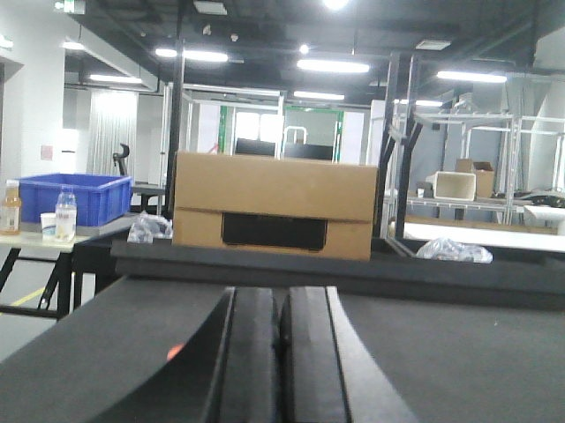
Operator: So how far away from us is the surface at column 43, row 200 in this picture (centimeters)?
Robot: Around 161.4 centimeters.
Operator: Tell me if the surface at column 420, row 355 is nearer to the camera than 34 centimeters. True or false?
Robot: False.
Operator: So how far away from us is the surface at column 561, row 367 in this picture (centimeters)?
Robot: 67.8 centimeters.
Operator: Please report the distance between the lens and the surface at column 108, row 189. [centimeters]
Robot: I'd estimate 166.9 centimeters.
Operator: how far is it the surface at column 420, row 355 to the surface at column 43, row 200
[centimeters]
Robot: ~143.4 centimeters
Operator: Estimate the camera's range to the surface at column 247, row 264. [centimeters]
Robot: 97.7 centimeters from the camera.
